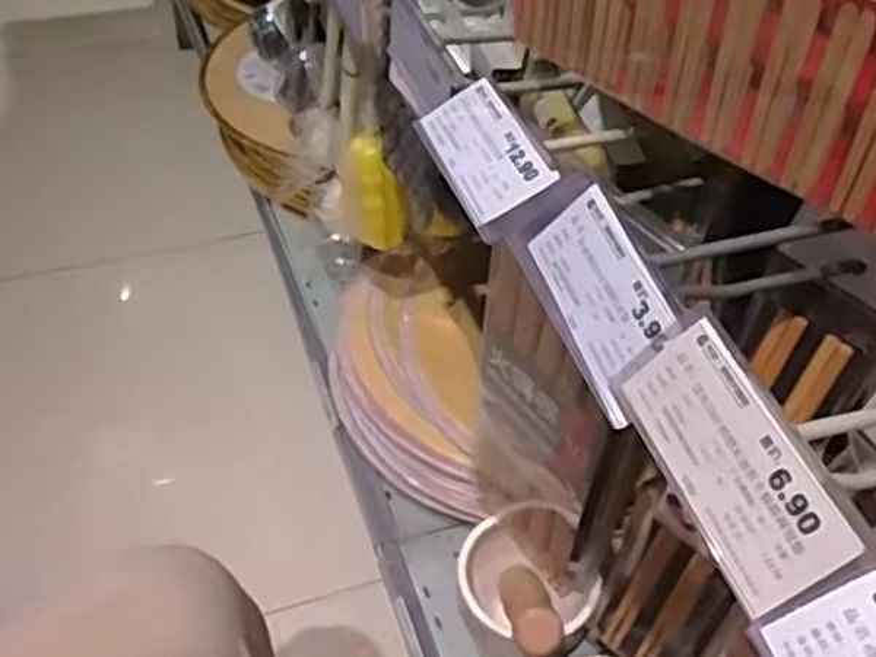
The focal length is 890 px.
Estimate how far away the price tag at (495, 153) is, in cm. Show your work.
Edge pixels: (449, 98), (520, 205)
Physical size ≈ 5.9 cm
Size in the image = sqrt((520 - 449)^2 + (205 - 98)^2) = 128 px
Distance = focal length * physical size / size in the image = 890 * 5.9 / 128 = 41.0 cm
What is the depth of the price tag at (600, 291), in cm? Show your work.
Edge pixels: (527, 241), (627, 425)
Physical size ≈ 7.9 cm
Size in the image = sqrt((627 - 527)^2 + (425 - 241)^2) = 209 px
Distance = focal length * physical size / size in the image = 890 * 7.9 / 209 = 33.6 cm
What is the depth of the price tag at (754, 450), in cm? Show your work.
Edge pixels: (661, 333), (815, 584)
Physical size ≈ 9.3 cm
Size in the image = sqrt((815 - 661)^2 + (584 - 333)^2) = 294 px
Distance = focal length * physical size / size in the image = 890 * 9.3 / 294 = 28.2 cm
